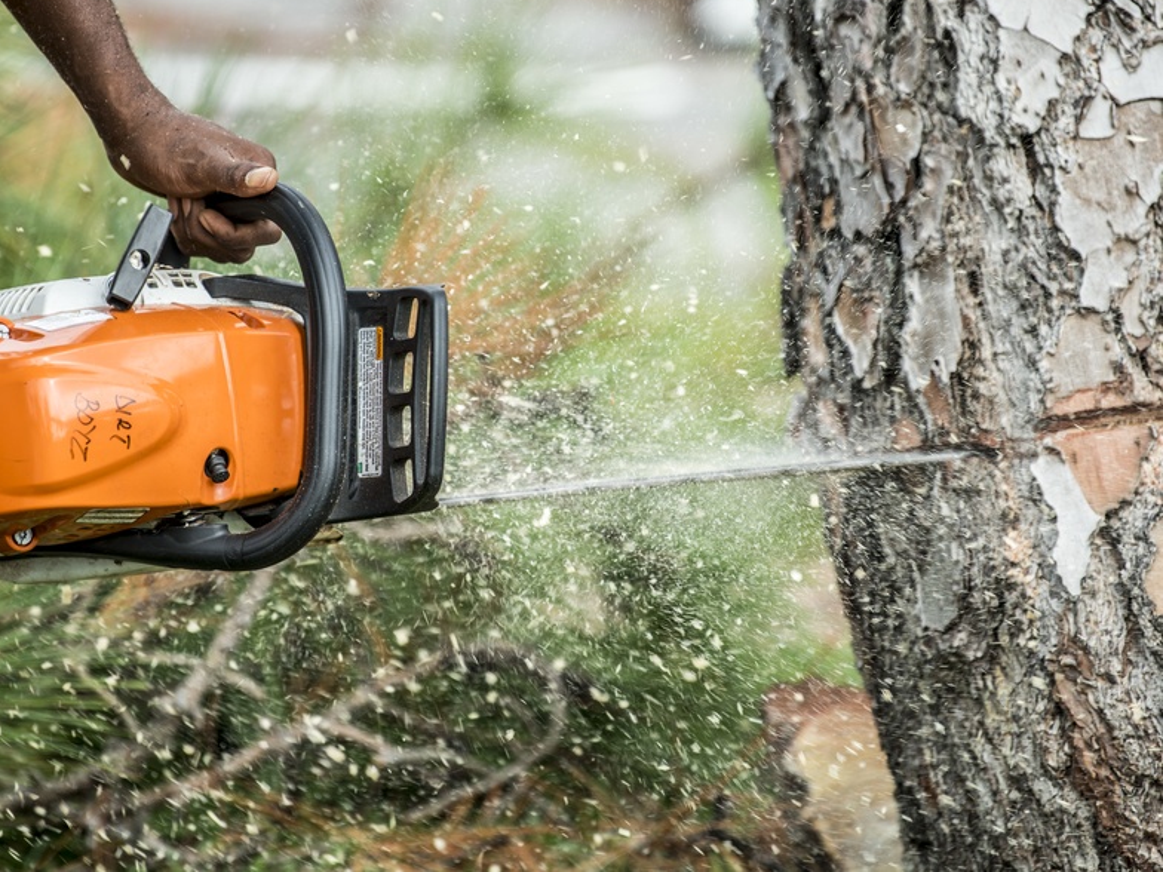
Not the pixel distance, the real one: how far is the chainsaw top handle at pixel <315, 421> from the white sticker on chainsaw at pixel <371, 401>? 0.074 metres
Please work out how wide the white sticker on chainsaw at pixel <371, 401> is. 0.017 metres
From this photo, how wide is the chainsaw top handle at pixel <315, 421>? 0.192 metres
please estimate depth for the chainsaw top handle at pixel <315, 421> 1.080 metres
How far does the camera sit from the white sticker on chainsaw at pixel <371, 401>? 1.147 metres
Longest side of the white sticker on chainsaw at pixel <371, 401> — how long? 0.086 metres
